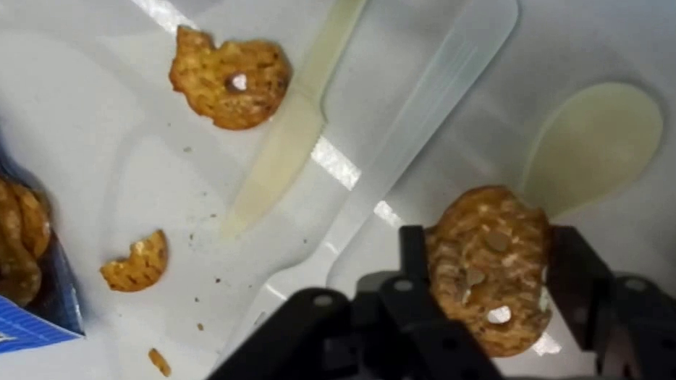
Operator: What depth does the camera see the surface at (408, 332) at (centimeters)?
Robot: Close to 9.8 cm.
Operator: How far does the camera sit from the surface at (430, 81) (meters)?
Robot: Around 0.181 m.
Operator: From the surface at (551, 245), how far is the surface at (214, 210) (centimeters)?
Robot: roughly 12.4 cm
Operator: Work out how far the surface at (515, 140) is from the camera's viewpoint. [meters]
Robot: Close to 0.182 m.
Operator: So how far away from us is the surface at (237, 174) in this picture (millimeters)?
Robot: That's 203 mm.
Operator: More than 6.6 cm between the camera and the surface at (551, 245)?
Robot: yes
